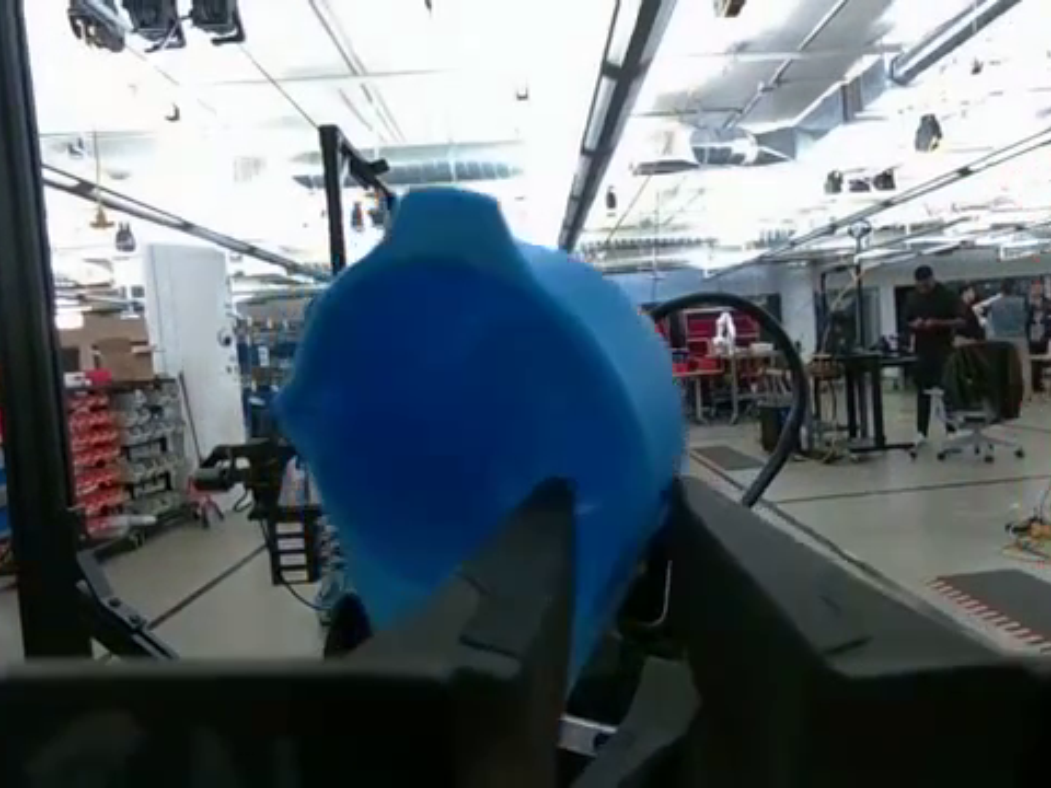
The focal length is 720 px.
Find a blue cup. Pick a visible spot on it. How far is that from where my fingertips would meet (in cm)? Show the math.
Where the fingertips would meet: at (630, 514), depth ≈ 10.9 cm
Blue cup: at (482, 384), depth ≈ 11.5 cm
Forward = object depth - fingertip depth = 11.5 - 10.9 = 0.6 cm
Right of the fingertips ≈ -2.3 cm
Down from the fingertips ≈ -2.0 cm
Straight-line distance = √(forward² + right² + down²) = √(0.6² + (-2.3)² + (-2.0)²) = 3.1 cm
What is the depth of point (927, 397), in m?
6.00
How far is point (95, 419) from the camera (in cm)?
478.6
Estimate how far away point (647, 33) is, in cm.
265.4
